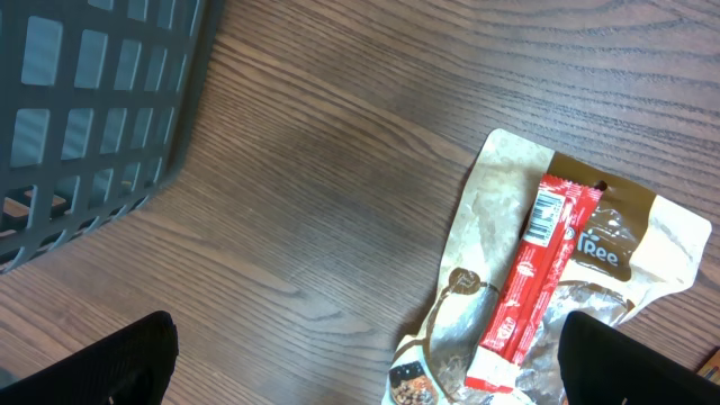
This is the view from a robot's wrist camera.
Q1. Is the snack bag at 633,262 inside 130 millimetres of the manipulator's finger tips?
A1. no

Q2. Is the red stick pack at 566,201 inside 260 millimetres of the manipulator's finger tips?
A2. yes

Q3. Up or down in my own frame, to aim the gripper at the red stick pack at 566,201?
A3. down

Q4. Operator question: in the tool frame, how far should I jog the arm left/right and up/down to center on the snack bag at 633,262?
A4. right: 172 millimetres and down: 62 millimetres

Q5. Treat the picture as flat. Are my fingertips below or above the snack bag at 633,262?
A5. below

